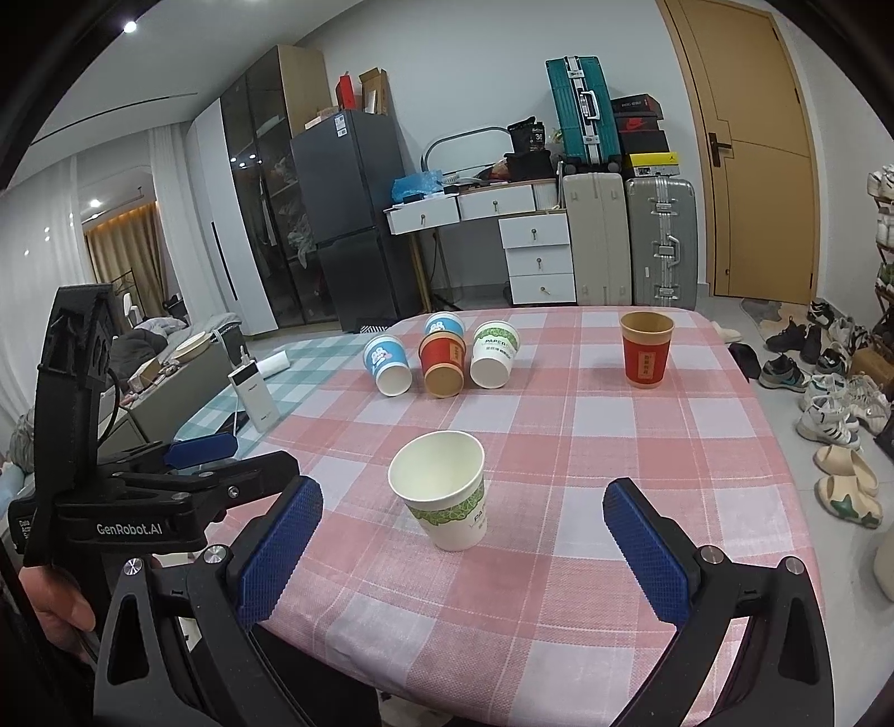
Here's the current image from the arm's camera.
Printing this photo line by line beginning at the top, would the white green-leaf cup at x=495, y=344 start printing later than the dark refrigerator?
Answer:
Yes
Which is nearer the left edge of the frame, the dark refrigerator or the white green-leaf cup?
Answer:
The dark refrigerator
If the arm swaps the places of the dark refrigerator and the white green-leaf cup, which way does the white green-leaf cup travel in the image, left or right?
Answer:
Left
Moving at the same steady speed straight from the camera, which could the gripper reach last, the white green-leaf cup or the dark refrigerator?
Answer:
The dark refrigerator
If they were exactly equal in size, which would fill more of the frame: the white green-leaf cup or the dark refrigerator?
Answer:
The white green-leaf cup
